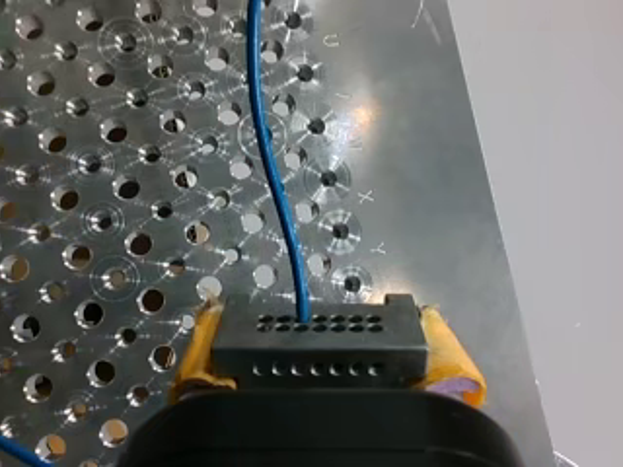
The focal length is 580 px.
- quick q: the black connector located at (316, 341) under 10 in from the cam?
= yes
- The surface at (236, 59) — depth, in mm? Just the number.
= 214
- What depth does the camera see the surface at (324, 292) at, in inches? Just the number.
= 8.3
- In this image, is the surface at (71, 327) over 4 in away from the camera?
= yes
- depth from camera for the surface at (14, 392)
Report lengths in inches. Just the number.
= 7.4
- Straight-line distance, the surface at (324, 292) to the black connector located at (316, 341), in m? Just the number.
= 0.104
